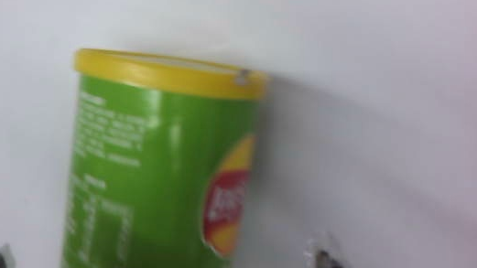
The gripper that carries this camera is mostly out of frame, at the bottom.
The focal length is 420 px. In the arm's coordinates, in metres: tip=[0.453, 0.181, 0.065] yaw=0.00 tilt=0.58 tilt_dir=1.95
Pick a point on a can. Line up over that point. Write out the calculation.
Can: at (154, 192)
Going straight down, the gripper lands at: (186, 220)
Gap right in the image ≈ -0.009 m
Gap up in the image ≈ 0.008 m
Image right, in the arm's axes = (cos(yaw), sin(yaw)) = (cos(0.00), sin(0.00)) = (1.000, 0.000)
Image up, in the arm's axes = (-sin(yaw), cos(yaw)) = (0.000, 1.000)
Move = gap right × image right + gap up × image up = -0.009 × (1.000, 0.000) + 0.008 × (0.000, 1.000) = (-0.009, 0.008) m
Goal = tip + move = (0.453, 0.181) + (-0.009, 0.008) = (0.444, 0.189) m
Length of the move = √((-0.009)² + 0.008²) = 0.012 m
Lined up before moving (within 0.02 m)? 0.012 < 0.02, so yes
